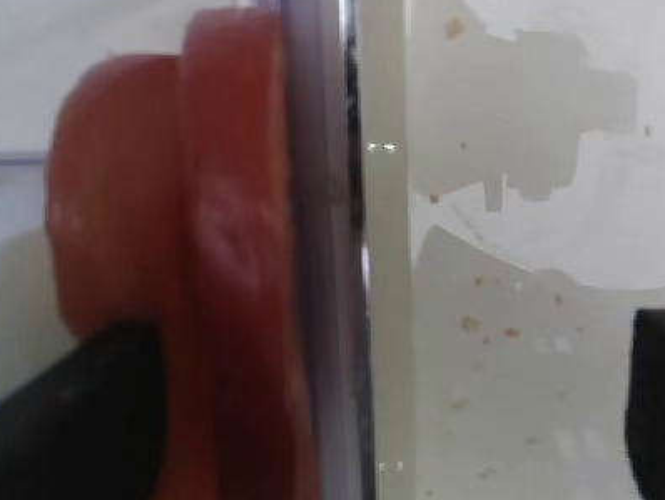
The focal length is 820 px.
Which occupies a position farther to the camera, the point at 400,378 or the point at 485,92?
the point at 400,378

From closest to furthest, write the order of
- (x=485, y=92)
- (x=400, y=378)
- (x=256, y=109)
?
1. (x=256, y=109)
2. (x=485, y=92)
3. (x=400, y=378)

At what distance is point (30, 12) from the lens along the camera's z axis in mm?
159

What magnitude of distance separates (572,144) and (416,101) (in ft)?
0.106

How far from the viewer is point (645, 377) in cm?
11.1

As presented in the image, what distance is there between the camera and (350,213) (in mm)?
165

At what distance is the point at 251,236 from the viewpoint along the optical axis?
0.102 meters

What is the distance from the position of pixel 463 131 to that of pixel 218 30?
6.4 centimetres

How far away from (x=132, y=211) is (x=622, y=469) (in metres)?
0.134

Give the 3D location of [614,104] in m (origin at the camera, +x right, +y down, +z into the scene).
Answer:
(0.055, -0.028, 0.156)

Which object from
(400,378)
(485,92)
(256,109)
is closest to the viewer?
(256,109)

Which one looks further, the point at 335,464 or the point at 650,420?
the point at 335,464

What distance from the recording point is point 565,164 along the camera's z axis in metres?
0.161

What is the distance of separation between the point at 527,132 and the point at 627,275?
3.8cm

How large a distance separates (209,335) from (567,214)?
8.9 cm

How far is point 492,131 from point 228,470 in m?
0.084

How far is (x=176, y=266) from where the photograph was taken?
11.1 cm

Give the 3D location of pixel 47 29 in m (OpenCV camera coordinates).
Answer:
(-0.055, -0.043, 0.160)

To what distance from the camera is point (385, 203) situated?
16.8 centimetres

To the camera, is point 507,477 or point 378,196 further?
point 507,477

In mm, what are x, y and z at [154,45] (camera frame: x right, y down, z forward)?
(-34, -40, 159)

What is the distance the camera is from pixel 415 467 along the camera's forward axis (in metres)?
0.193

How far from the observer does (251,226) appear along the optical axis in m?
0.102
